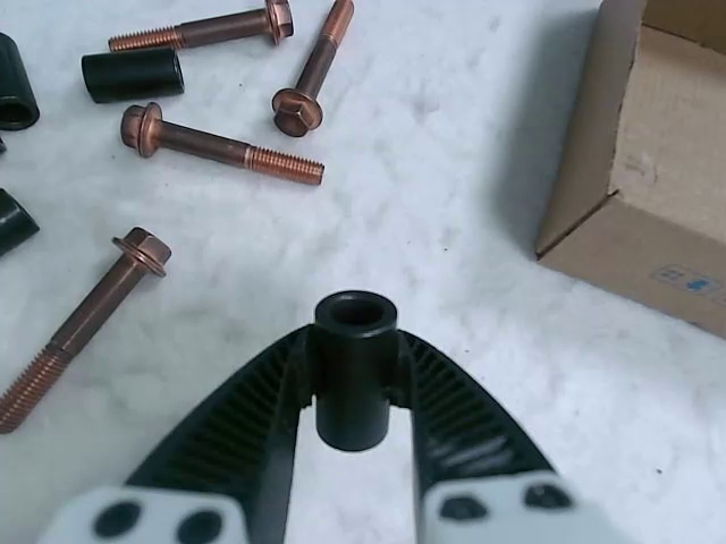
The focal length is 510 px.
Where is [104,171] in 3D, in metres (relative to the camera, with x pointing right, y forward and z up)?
(-0.098, 0.187, 0.037)

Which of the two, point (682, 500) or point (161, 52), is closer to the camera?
point (682, 500)

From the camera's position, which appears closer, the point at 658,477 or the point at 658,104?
the point at 658,477

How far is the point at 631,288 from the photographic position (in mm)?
179

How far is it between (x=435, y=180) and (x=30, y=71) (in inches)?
6.47

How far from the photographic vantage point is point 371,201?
0.194 m

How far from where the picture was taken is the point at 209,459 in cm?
8.7

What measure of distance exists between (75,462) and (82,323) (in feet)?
0.134

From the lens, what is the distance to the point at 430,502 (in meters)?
0.076

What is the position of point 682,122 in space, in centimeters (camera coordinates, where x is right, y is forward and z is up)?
(13.3, 22.2, 6.5)

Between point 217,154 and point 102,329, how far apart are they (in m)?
0.071

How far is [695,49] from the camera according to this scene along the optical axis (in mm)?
237

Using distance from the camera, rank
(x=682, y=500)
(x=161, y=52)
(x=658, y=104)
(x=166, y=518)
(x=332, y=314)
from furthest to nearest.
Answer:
(x=658, y=104) → (x=161, y=52) → (x=682, y=500) → (x=332, y=314) → (x=166, y=518)

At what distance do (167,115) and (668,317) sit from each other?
20.4 cm

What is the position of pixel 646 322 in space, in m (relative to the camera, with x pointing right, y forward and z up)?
(0.099, 0.188, -0.018)

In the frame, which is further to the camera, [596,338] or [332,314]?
[596,338]

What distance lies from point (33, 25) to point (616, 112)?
0.230 m

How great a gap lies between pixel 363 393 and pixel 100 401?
8.8cm

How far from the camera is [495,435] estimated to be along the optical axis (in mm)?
93

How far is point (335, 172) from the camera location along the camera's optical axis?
7.76 inches

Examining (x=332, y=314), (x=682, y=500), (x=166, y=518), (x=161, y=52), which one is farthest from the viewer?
(x=161, y=52)

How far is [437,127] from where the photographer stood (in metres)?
0.211

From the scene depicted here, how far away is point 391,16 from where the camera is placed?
0.232m
